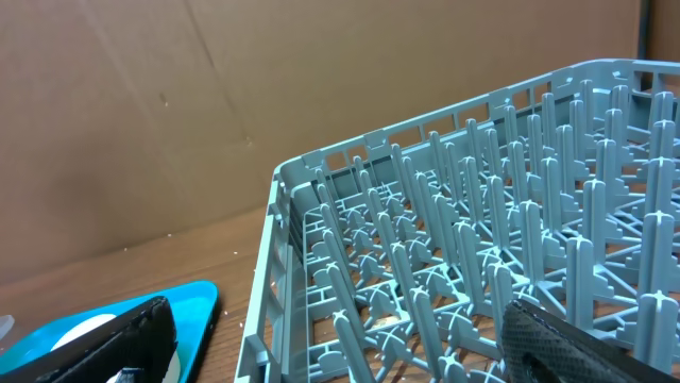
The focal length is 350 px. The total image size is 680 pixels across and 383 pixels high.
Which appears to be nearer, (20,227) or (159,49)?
(159,49)

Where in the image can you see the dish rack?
(478,266)

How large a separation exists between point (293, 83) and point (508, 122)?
0.327m

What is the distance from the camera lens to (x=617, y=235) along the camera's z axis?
1.011 ft

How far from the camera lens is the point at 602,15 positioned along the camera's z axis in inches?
20.72

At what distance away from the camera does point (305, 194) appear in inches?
20.07

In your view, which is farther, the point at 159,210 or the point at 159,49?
the point at 159,210

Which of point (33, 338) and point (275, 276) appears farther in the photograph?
point (33, 338)

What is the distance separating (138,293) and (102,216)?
0.231 metres

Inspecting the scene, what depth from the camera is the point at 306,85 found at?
557 millimetres

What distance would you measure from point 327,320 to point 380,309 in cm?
6.0

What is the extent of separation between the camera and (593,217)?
284mm

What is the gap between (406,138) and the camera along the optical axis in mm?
506

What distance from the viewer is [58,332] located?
0.468 meters

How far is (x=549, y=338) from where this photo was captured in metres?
0.074

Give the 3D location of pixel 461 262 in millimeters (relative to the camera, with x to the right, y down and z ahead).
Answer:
(101, 58, 278)

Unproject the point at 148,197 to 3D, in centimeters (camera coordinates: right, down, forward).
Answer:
(-34.9, 1.4, 63.5)

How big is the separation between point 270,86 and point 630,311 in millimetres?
512
